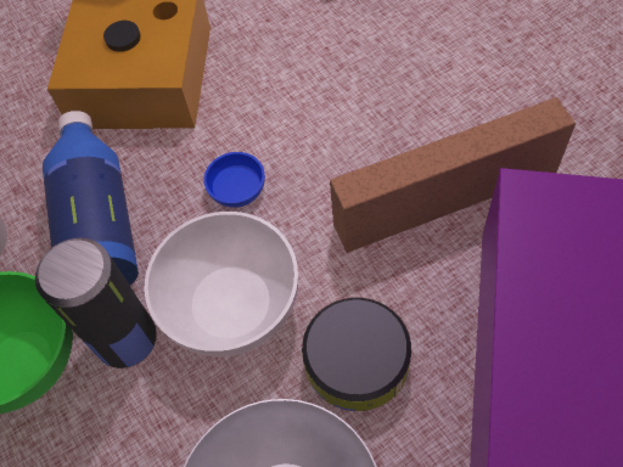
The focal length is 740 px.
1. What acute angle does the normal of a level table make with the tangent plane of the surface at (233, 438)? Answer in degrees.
36 degrees
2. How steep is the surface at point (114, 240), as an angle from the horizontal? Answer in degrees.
47 degrees
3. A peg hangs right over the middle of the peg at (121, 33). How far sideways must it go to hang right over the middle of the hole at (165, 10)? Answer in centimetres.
5 centimeters
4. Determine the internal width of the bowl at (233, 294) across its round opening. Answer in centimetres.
12 centimeters
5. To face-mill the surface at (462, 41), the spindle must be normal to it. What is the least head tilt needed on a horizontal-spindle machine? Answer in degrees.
90 degrees
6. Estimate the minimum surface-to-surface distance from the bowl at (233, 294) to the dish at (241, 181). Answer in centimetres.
4 centimeters
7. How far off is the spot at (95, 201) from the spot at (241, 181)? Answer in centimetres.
14 centimeters
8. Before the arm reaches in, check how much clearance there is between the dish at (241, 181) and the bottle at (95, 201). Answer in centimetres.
7 centimeters
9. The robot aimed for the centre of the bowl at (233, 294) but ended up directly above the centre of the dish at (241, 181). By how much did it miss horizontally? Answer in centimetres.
12 centimeters
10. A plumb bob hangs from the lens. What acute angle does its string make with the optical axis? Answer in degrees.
30 degrees
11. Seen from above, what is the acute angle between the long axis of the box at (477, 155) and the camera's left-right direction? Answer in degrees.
21 degrees
